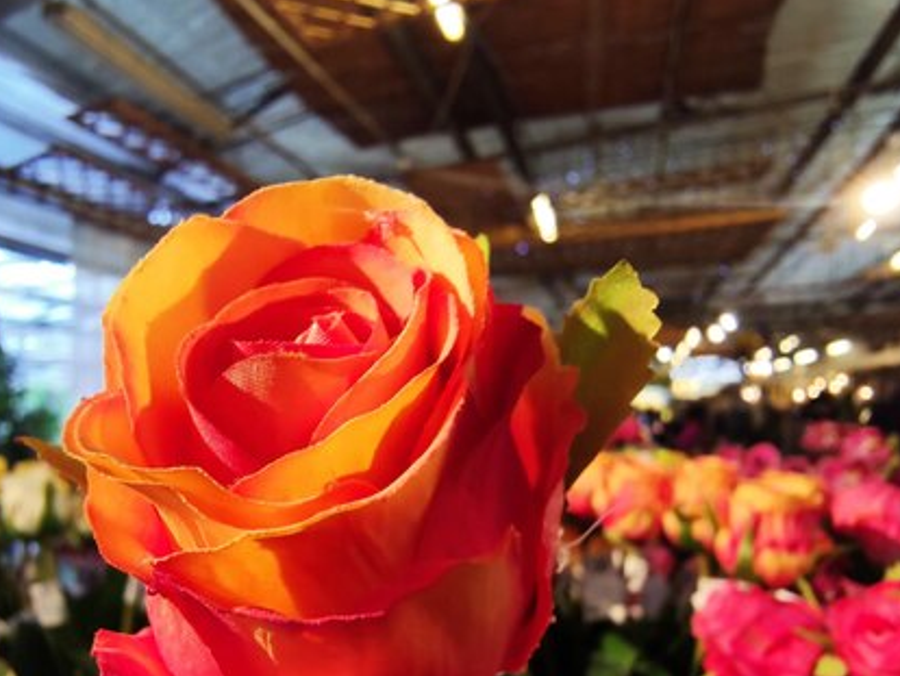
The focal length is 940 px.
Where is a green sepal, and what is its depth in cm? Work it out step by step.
Position in the image: (609, 355)
Opposite edges: (570, 481), (625, 264)
Apparent span = √((625 - 570)² + (481 - 264)²) = 224 px
Real span ≈ 3.4 cm
Depth = focal length × real span / apparent span = 940 × 3.4 / 224 = 14.3 cm
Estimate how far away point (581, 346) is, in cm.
14.5
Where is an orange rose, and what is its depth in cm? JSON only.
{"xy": [322, 479], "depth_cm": 13.0}
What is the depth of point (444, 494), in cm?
13.3
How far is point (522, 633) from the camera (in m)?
0.142
